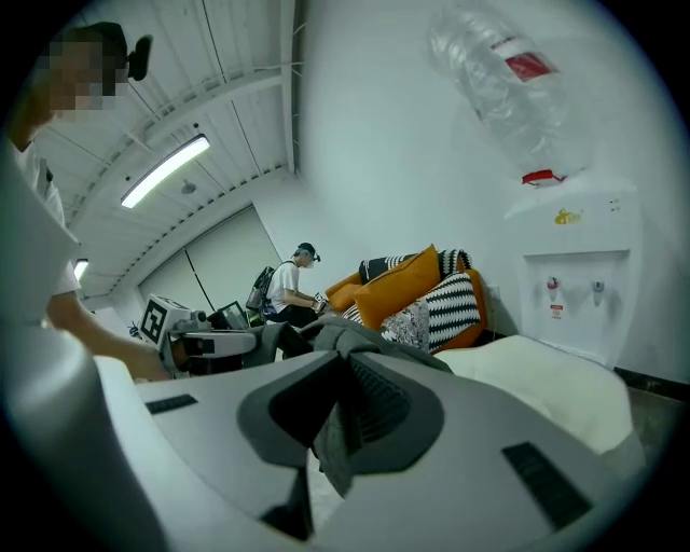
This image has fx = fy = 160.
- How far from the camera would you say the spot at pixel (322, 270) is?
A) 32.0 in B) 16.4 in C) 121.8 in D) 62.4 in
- C) 121.8 in
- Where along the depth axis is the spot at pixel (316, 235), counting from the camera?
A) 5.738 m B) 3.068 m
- B) 3.068 m
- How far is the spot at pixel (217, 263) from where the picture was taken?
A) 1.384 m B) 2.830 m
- B) 2.830 m
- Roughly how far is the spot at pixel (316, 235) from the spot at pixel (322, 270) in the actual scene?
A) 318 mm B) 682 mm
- B) 682 mm
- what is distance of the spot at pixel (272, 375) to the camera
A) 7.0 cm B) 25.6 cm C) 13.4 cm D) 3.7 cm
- A) 7.0 cm
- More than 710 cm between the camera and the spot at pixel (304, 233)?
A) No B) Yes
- A) No
